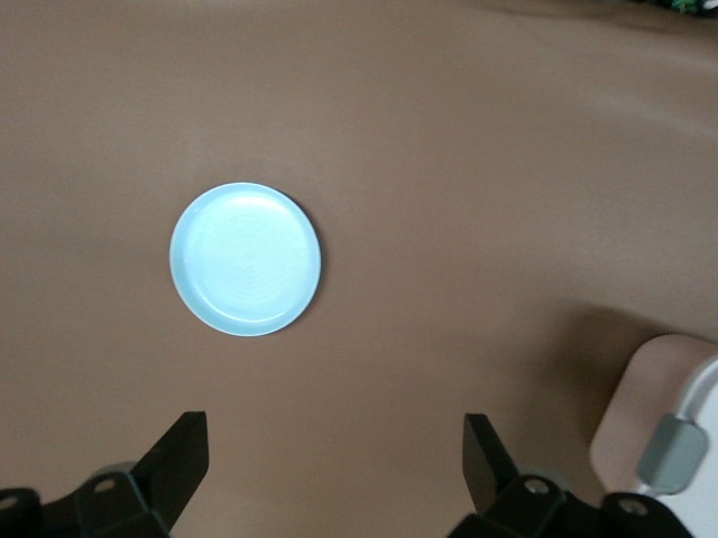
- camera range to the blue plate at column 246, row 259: 531 millimetres
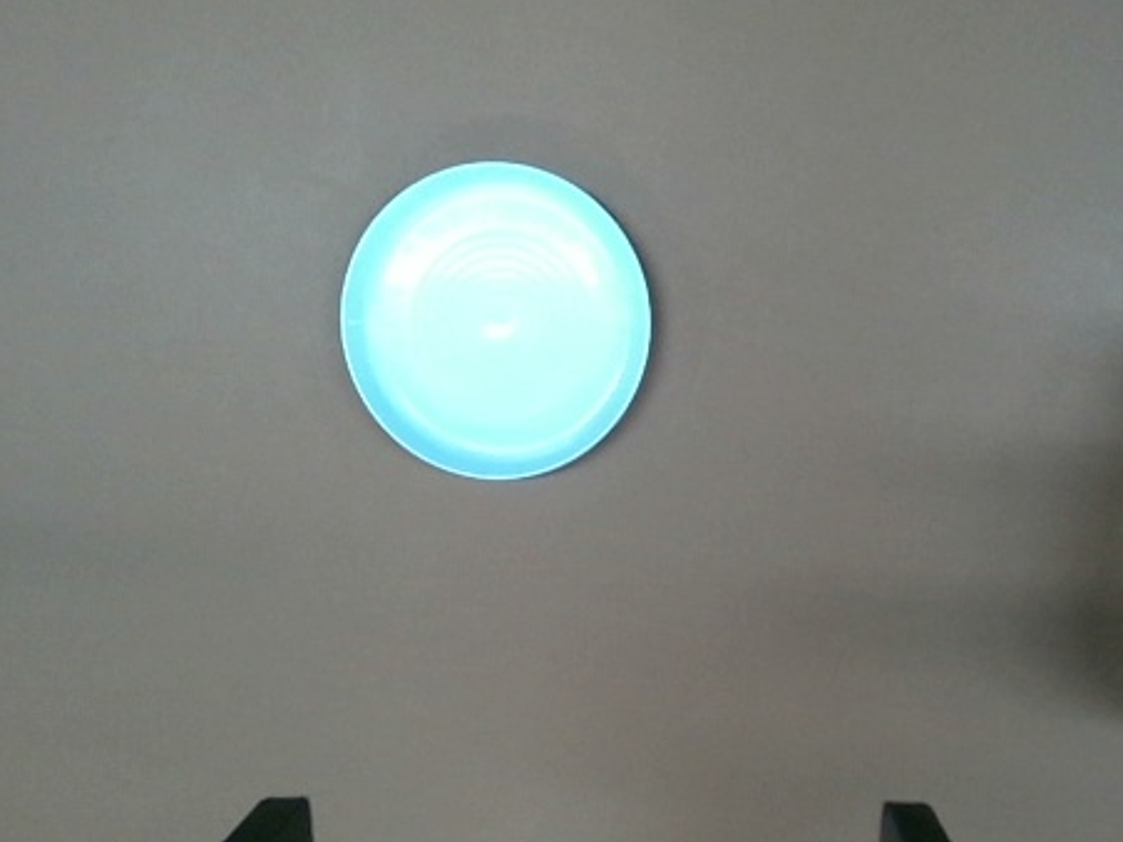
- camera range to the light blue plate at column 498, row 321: 578 millimetres
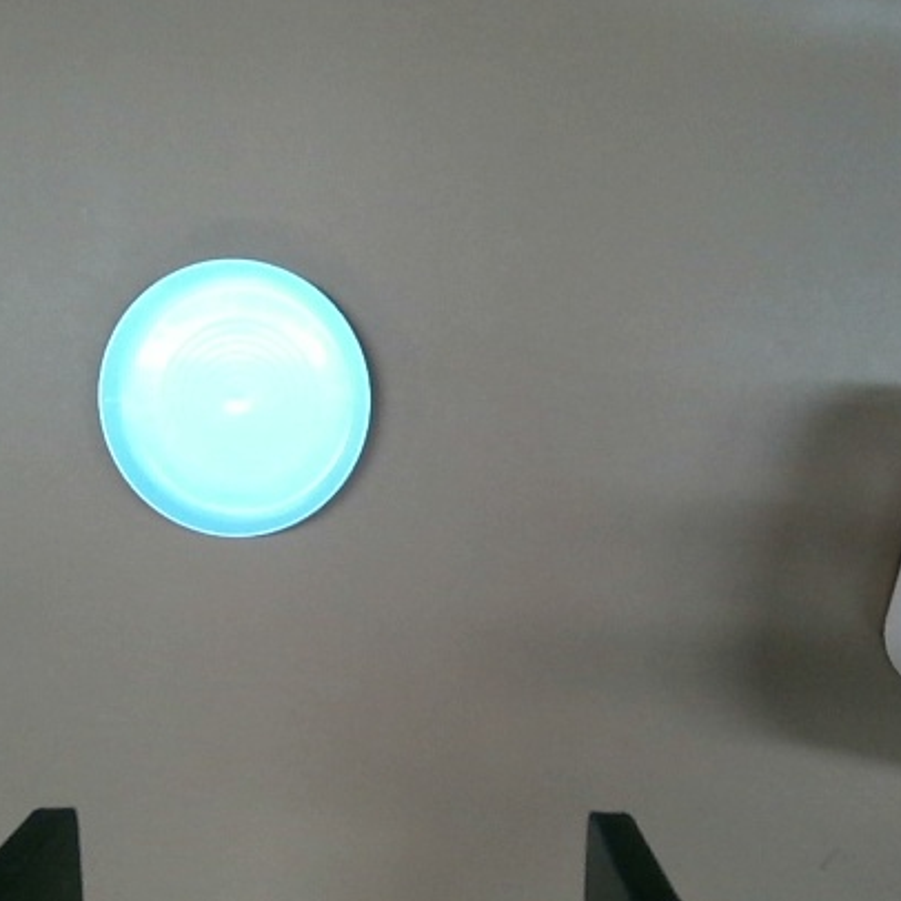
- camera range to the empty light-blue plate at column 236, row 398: 588 millimetres
